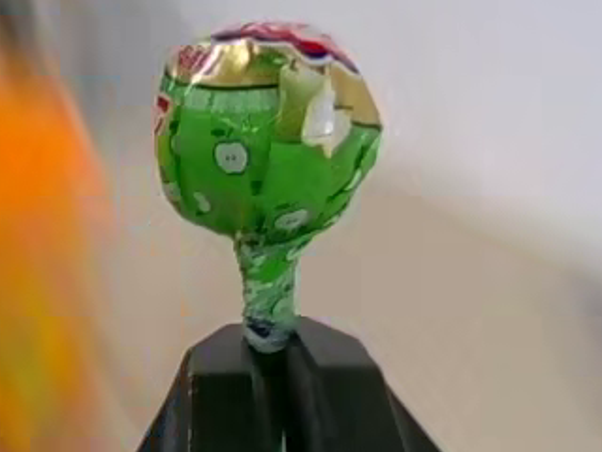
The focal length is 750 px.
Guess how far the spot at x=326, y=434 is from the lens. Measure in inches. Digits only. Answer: 2.8
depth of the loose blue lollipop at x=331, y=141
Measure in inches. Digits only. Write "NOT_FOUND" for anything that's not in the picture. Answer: NOT_FOUND
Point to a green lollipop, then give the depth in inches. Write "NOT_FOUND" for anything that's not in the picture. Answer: x=268, y=151, 3.0 inches
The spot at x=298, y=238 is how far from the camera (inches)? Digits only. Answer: 3.3
